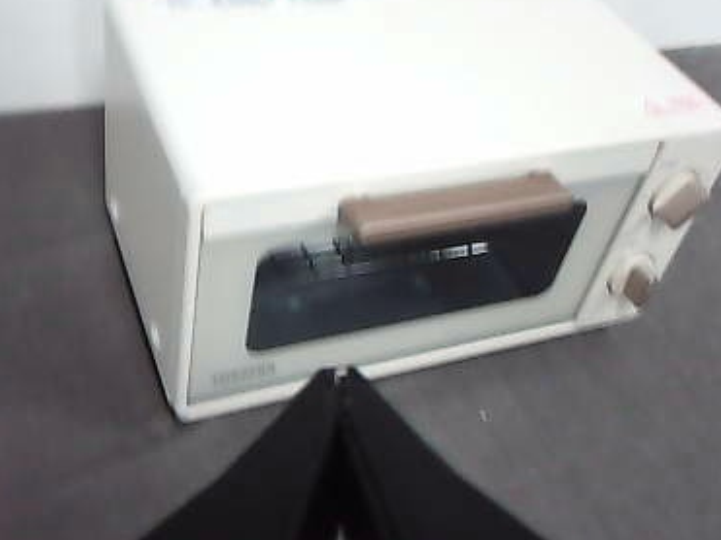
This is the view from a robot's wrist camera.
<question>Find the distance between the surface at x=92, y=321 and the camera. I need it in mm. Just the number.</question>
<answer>621</answer>
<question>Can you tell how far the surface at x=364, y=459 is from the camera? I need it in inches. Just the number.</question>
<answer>4.0</answer>
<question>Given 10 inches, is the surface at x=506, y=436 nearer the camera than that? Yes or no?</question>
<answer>No.</answer>
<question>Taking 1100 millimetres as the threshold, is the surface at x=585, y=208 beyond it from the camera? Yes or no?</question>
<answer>No.</answer>
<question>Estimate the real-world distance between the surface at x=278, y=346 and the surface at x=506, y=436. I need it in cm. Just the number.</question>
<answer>17.9</answer>
